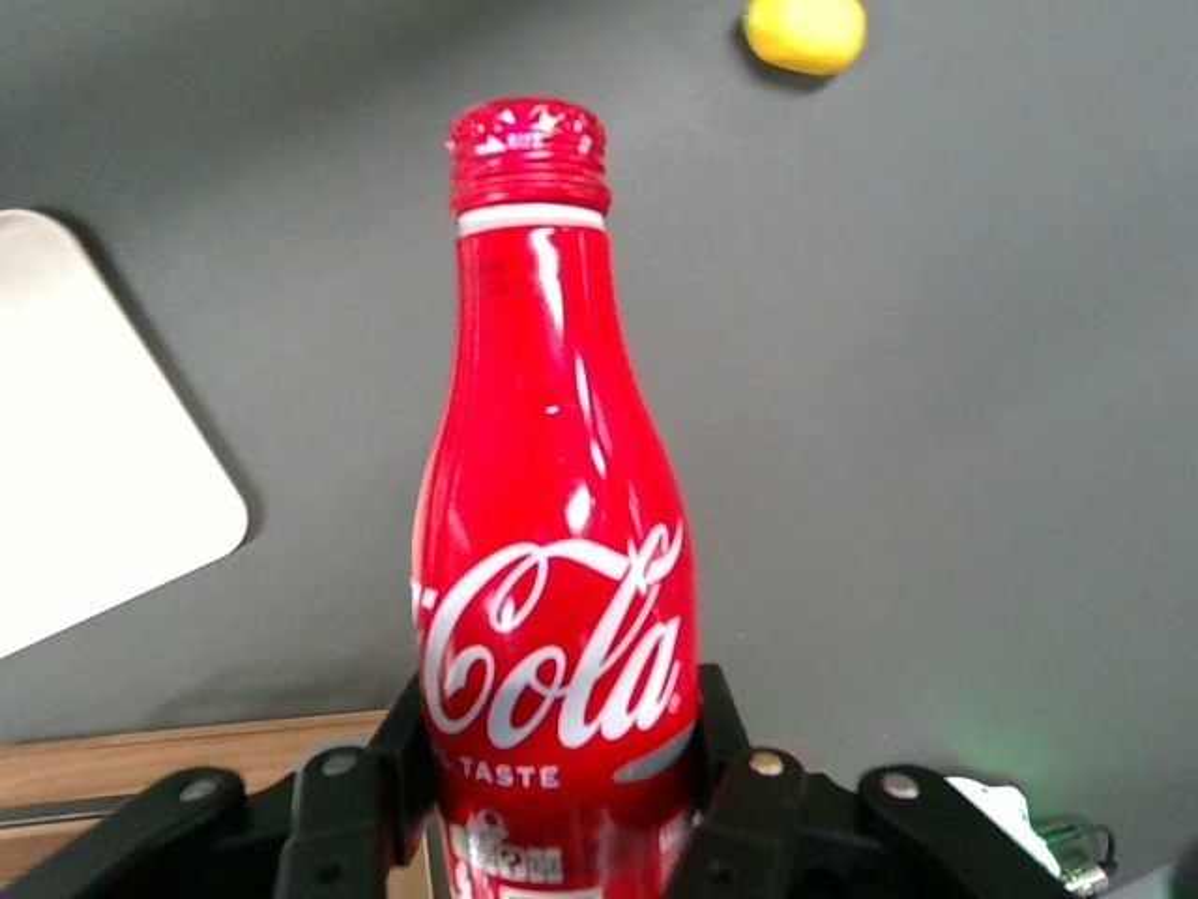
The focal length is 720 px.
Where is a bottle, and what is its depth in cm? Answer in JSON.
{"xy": [553, 564], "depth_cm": 10.7}
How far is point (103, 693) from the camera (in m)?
0.557
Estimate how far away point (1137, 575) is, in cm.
65.1
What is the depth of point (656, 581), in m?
0.113
